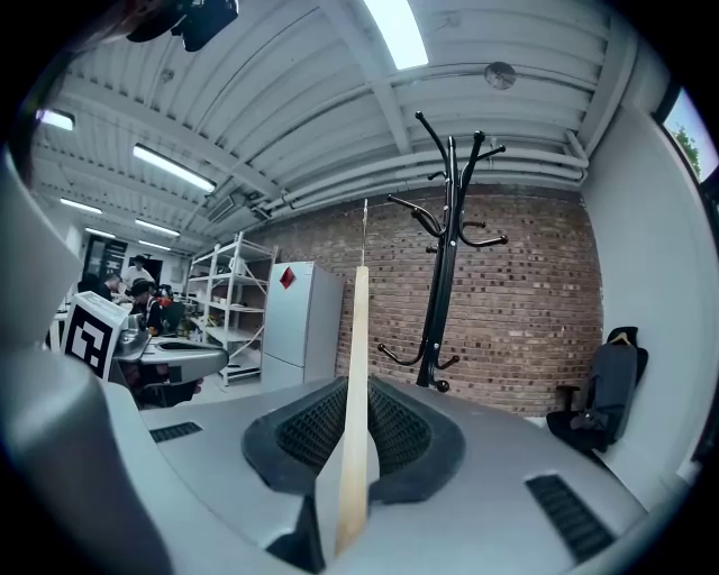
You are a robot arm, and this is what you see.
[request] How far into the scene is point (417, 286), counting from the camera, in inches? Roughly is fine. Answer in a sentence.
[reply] The depth of point (417, 286) is 60 in.
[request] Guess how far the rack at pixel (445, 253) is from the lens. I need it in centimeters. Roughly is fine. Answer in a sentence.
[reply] In camera coordinates, the rack at pixel (445, 253) has a depth of 38 cm.
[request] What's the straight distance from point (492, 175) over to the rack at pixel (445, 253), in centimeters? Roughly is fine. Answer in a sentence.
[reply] The distance of point (492, 175) from the rack at pixel (445, 253) is about 165 cm.
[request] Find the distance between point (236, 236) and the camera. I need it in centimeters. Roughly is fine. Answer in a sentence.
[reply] The depth of point (236, 236) is 204 cm.
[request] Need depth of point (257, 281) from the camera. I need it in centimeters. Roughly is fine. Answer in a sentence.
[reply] Point (257, 281) lies at roughly 213 cm from the camera.
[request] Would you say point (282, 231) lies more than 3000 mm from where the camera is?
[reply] no
